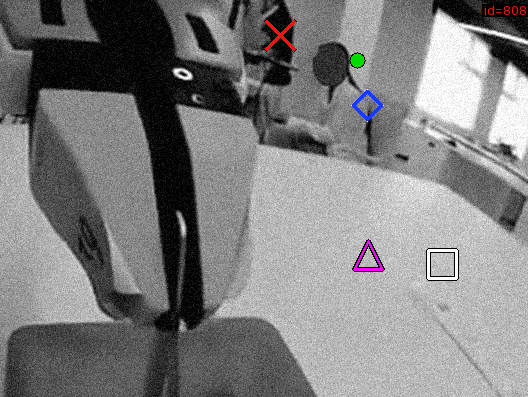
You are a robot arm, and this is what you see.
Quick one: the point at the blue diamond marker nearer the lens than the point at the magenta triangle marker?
no
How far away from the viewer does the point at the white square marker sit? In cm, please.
49.4
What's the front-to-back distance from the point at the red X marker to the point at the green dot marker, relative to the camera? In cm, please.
143.7
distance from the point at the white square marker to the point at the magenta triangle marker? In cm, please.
13.5
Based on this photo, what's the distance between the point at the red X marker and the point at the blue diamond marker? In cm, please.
75.4
